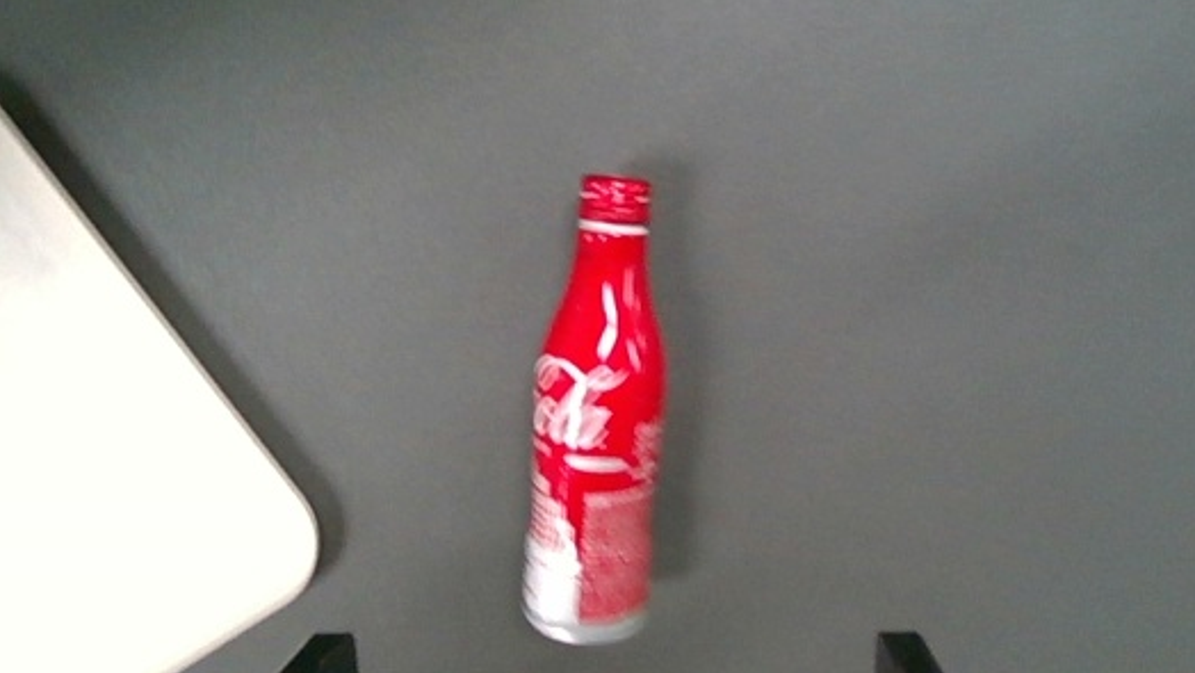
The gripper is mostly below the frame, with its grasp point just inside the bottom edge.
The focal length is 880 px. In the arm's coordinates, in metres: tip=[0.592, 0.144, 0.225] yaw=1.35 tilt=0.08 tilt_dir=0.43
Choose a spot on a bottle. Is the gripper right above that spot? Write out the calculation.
Bottle: at (598, 448)
Spot straight below the gripper: (615, 402)
Offset right in the image ~ -0.007 m
Offset up in the image ~ -0.017 m
Image right, in the arm's axes = (cos(yaw), sin(yaw)) = (cos(1.35), sin(1.35)) = (0.219, 0.976)
Image up, in the arm's axes = (-sin(yaw), cos(yaw)) = (-0.976, 0.219)
Move = offset right * image right + offset up * image up = -0.007 * (0.219, 0.976) + (-0.017) * (-0.976, 0.219) = (0.015, -0.011) m
Target = tip + move = (0.592, 0.144) + (0.015, -0.011) = (0.607, 0.133) m
Length of the move = sqrt(0.015**2 + (-0.011)**2) = 0.019 m
Lined up (within 0.02 m)? 0.019 < 0.02, so yes
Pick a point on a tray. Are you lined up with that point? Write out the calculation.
Tray: at (128, 553)
Spot straight below the gripper: (615, 402)
Offset right in the image ~ -0.219 m
Offset up in the image ~ -0.077 m
Image right, in the arm's axes = (cos(yaw), sin(yaw)) = (cos(1.35), sin(1.35)) = (0.219, 0.976)
Image up, in the arm's axes = (-sin(yaw), cos(yaw)) = (-0.976, 0.219)
Move = offset right * image right + offset up * image up = -0.219 * (0.219, 0.976) + (-0.077) * (-0.976, 0.219) = (0.027, -0.231) m
Target = tip + move = (0.592, 0.144) + (0.027, -0.231) = (0.619, -0.087) m
Length of the move = sqrt(0.027**2 + (-0.231)**2) = 0.233 m
Lined up (within 0.02 m)? 0.233 >= 0.02, so no
